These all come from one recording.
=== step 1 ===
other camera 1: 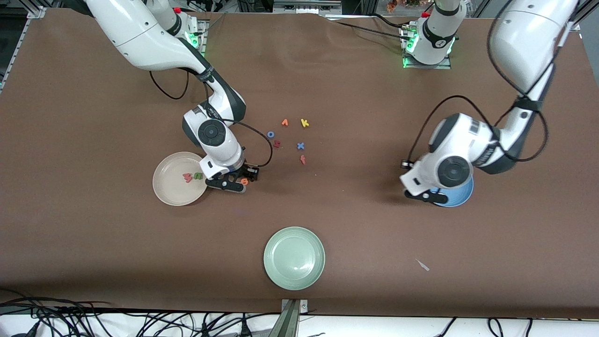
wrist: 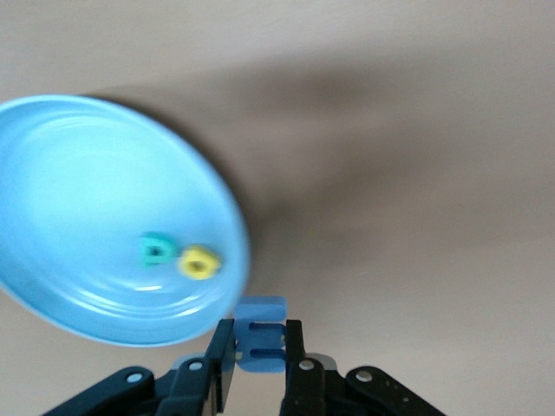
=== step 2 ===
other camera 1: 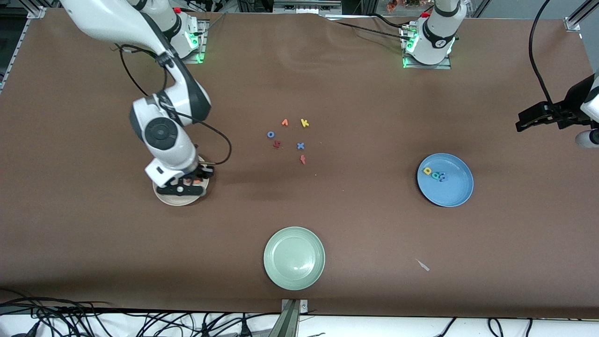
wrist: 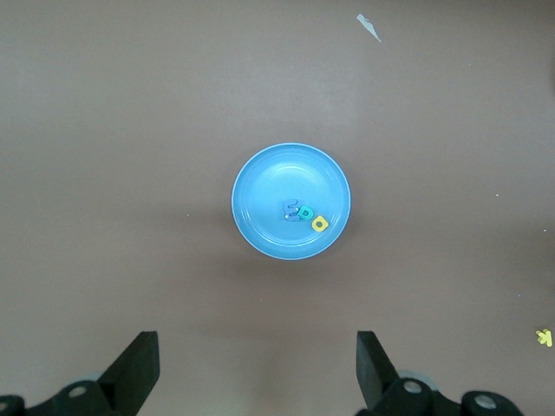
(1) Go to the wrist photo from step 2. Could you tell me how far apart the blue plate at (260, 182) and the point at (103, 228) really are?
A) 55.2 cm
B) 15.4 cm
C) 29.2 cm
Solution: C
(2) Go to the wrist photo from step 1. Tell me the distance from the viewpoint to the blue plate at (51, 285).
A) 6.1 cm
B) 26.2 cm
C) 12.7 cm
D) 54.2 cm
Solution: B
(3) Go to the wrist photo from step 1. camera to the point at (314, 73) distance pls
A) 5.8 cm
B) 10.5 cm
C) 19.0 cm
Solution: C
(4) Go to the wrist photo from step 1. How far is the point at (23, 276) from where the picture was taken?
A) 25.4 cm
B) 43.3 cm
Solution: A
